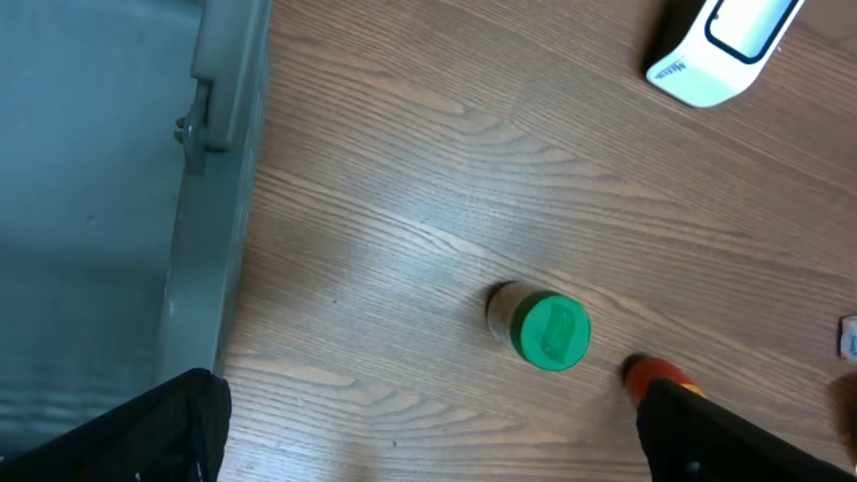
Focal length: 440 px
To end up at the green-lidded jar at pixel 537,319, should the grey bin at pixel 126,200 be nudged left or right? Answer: right
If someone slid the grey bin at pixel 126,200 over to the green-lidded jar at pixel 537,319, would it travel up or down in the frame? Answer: down
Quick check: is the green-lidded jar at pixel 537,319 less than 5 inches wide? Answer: Yep
